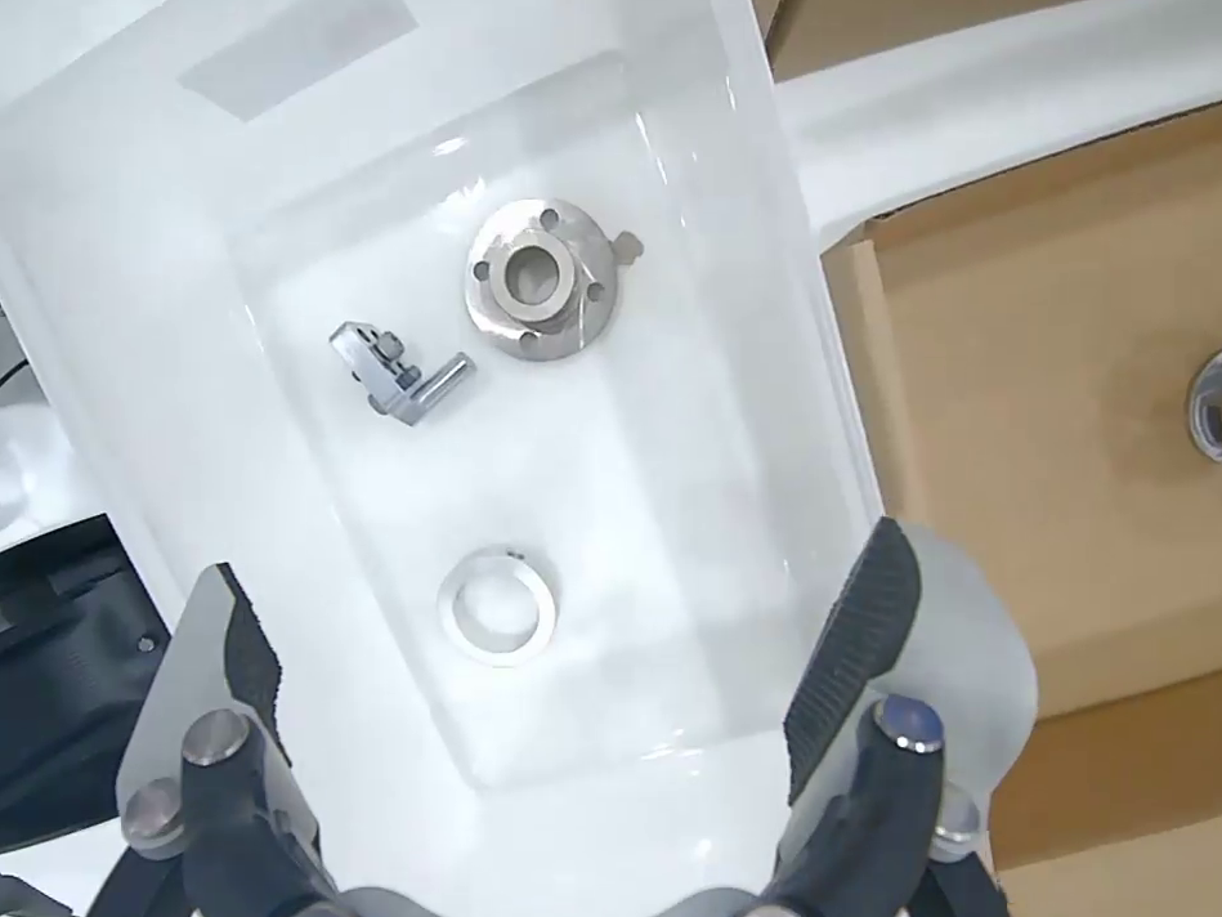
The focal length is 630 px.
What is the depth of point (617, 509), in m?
0.263
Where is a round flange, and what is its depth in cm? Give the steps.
Pixel: (540, 286)
Endpoints: (541, 200), (541, 361)
Span in the image = 361 - 200 = 161 px
Physical span ≈ 6.1 cm
Distance from the camera = focal length * physical span / span in the image = 630 * 6.1 / 161 = 23.9 cm
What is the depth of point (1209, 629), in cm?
24.4
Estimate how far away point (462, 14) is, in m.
0.220
